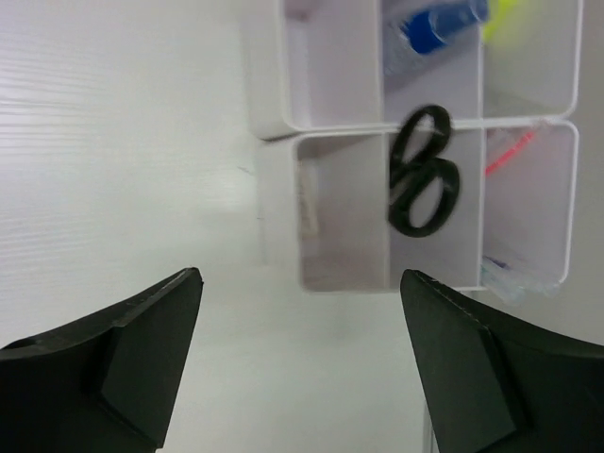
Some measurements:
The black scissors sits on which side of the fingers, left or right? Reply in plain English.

Confirmed: right.

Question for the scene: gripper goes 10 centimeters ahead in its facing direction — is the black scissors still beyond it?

no

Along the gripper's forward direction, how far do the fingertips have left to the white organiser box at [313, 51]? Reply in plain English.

18.1 centimeters forward.

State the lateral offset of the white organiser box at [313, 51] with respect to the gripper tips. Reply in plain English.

Best guess: 0.9 centimeters to the right.

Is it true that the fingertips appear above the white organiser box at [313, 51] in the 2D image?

No.

